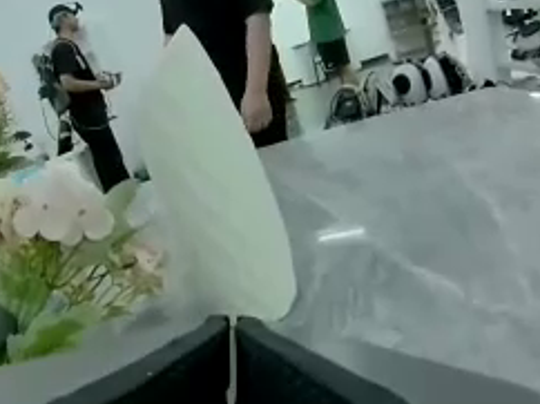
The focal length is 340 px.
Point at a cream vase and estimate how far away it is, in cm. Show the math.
Position in the image: (208, 168)
Edge pixels: (161, 200), (259, 163)
Size in the image = √((259 - 161)² + (200 - 163)²) = 105 px
Physical size ≈ 6.5 cm
Distance from the camera = focal length × physical size / size in the image = 340 × 6.5 / 105 = 21.0 cm
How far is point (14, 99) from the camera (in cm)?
397.3
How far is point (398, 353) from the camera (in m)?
0.17
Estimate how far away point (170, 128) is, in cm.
18.6
